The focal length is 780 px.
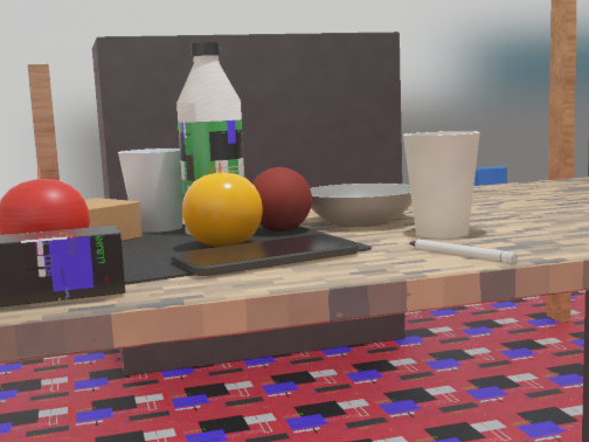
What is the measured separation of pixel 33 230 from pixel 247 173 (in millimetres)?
1611

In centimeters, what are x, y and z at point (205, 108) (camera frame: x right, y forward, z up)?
(-9.0, 78.9, 11.3)

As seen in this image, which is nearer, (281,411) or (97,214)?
(97,214)

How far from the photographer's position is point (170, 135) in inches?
86.31

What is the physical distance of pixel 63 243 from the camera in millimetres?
555

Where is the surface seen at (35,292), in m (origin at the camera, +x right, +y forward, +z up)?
(-0.183, 0.553, -0.051)

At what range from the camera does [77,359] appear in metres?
2.425

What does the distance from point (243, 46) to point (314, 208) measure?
1.469 m

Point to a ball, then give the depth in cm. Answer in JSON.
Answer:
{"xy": [283, 199], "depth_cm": 77.9}

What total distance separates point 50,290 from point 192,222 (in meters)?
0.186

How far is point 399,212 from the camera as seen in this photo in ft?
2.720

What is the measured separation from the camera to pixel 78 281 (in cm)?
56.1

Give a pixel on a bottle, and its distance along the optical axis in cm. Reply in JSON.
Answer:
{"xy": [208, 119], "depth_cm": 79.1}

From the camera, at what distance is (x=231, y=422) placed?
1.890 meters

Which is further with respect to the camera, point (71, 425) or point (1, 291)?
point (71, 425)

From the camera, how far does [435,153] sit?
731 millimetres

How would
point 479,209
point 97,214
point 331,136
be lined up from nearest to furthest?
point 97,214, point 479,209, point 331,136

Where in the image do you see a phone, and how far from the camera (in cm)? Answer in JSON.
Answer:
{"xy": [262, 254], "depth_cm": 65.5}

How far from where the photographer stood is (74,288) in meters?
0.561

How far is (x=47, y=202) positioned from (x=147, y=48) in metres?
1.554

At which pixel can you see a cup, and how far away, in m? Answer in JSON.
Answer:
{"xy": [442, 181], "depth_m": 0.736}
